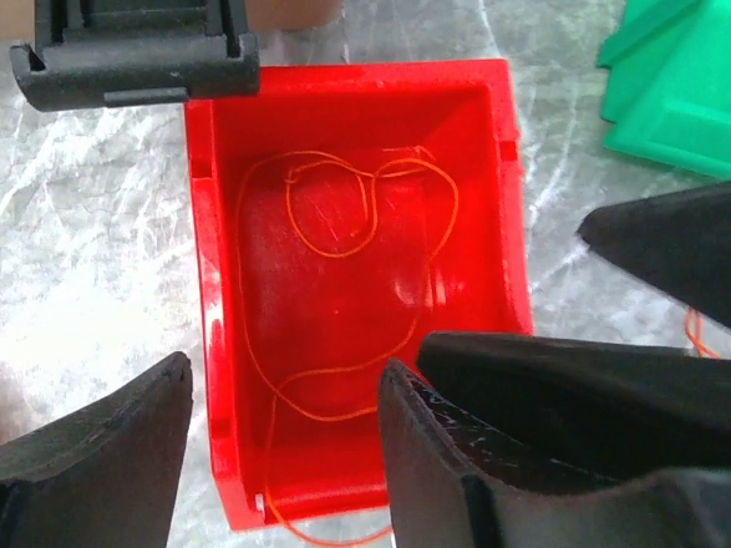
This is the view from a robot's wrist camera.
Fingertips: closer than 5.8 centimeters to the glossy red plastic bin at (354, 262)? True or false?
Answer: False
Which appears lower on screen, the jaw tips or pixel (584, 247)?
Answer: The jaw tips
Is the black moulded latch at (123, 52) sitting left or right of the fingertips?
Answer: Left
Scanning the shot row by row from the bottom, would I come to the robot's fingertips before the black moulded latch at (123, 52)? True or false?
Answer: True
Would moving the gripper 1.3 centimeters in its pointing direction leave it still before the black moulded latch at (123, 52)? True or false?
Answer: True
